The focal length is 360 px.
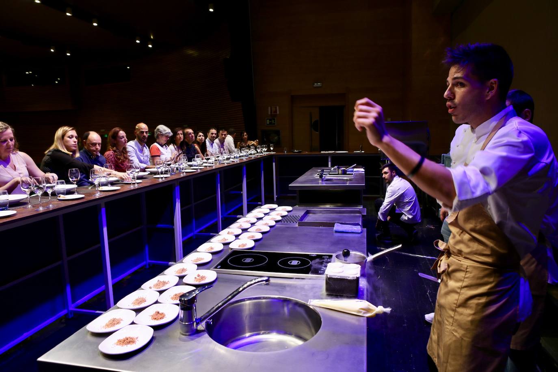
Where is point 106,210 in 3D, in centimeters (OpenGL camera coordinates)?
(-171, -24, -353)

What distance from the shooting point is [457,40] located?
7414 mm

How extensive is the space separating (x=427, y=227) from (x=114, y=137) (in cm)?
483

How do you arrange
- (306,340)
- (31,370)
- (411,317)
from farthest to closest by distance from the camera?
(411,317) > (31,370) > (306,340)

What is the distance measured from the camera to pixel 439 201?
3.20ft

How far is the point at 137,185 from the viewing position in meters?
3.39

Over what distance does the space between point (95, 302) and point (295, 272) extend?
2.53 metres

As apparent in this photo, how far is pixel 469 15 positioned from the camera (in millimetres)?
6660

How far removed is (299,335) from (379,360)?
4.37ft

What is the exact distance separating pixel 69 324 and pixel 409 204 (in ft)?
12.9

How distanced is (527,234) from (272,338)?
90 cm

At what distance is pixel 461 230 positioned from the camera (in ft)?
3.78

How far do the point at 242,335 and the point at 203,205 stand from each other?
4.35 m

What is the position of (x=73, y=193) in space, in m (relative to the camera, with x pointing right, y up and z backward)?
(-1.78, -0.06, -3.08)

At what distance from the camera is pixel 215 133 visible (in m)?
7.99

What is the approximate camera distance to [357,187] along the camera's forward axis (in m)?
3.91

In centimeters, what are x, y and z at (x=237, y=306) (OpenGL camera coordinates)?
(-15, -45, -133)

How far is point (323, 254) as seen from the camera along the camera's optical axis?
1.77 meters

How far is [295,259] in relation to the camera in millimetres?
1722

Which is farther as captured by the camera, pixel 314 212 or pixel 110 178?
pixel 110 178

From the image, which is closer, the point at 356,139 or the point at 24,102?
the point at 356,139

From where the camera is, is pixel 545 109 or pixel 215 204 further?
pixel 215 204

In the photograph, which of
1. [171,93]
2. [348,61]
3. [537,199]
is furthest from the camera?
[171,93]
